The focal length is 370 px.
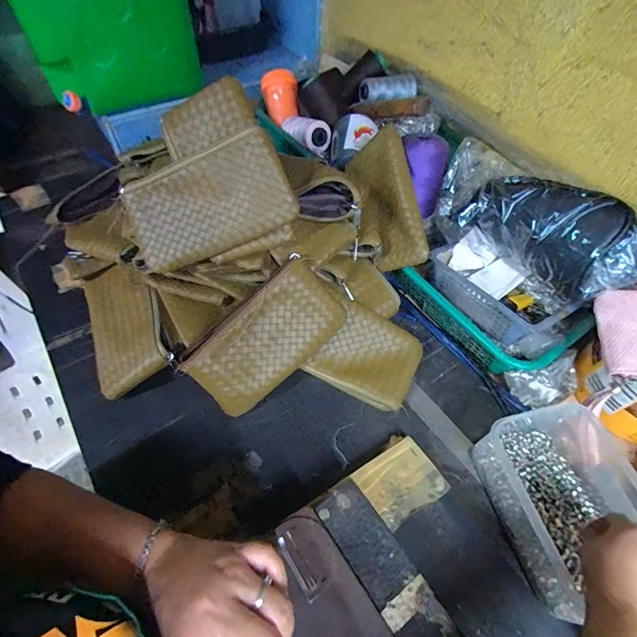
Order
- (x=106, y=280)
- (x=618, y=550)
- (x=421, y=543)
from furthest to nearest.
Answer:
(x=106, y=280)
(x=421, y=543)
(x=618, y=550)

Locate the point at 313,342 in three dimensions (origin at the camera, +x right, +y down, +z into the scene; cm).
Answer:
(-0.7, 3.1, 47.2)

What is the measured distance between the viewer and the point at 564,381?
49.4 centimetres

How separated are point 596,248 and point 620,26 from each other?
0.334 meters

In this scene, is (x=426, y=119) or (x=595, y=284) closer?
(x=595, y=284)

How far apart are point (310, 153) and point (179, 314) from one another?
40.0cm

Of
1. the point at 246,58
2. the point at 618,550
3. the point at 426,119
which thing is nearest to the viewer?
the point at 618,550

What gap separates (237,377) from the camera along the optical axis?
44.7cm

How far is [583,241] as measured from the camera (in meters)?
0.424

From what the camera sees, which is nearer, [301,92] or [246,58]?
[301,92]

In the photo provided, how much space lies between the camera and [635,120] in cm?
53.0

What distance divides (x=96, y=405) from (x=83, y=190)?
37.3 centimetres

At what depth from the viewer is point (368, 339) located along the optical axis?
0.508m

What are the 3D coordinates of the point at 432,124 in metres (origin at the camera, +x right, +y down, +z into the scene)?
(0.223, -0.381, 0.728)

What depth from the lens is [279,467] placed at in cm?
45.1

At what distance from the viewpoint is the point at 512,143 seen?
68.5 centimetres

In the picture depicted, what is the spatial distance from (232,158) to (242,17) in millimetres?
868

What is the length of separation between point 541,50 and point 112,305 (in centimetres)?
76.0

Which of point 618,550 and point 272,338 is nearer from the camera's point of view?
point 618,550

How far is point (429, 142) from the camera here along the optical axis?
1.753 feet

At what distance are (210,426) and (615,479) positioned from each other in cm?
49.0

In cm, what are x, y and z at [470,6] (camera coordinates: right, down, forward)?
(26.1, -53.7, 64.2)

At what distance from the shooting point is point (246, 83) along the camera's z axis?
37.43 inches
